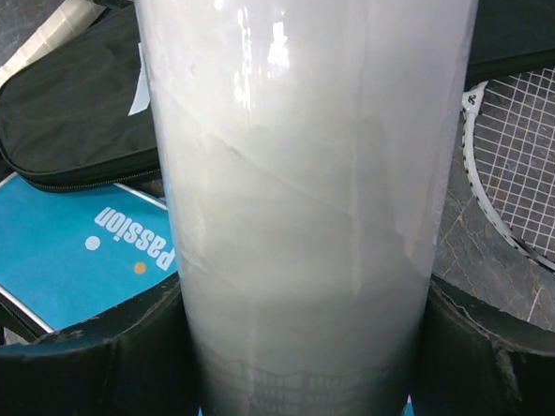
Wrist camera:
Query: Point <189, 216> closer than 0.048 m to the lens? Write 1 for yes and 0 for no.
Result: 0
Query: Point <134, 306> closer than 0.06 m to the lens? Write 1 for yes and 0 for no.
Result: 0
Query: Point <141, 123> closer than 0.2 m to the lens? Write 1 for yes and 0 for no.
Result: 0
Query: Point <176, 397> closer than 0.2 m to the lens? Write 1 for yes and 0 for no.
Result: 1
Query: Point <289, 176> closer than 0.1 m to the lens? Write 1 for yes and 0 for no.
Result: 1
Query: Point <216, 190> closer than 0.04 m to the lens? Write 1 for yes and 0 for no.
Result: 0
